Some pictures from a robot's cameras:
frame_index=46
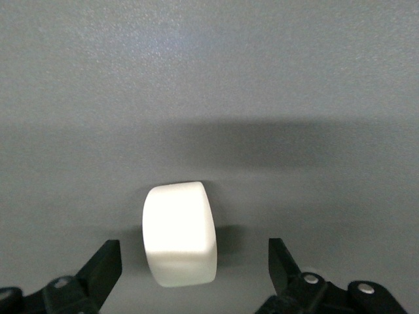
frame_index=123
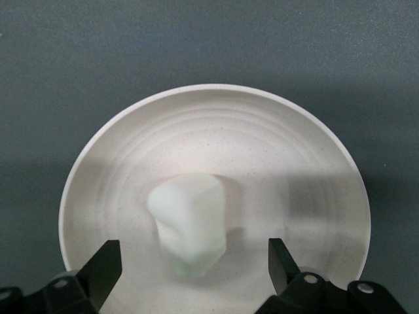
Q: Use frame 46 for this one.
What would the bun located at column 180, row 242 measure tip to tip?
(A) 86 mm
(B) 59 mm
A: B
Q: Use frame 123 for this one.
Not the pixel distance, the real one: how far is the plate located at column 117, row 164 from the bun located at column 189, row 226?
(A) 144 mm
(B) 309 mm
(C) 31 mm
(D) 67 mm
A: D
